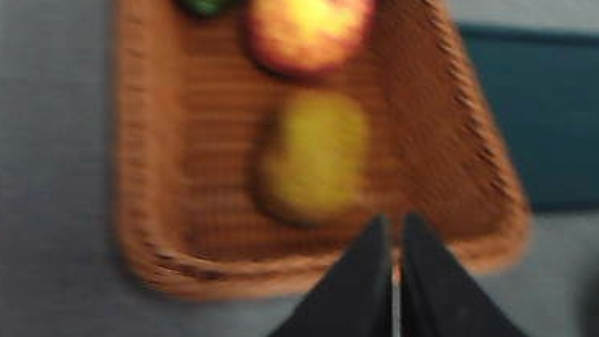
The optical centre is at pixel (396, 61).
**Question:** What would the camera-frame (x right, y down, z forward) coordinates of the red-yellow apple be, in centimeters, if you shifted the origin to the gripper's fingertips?
**Answer:** -4.9, -5.9, 27.4

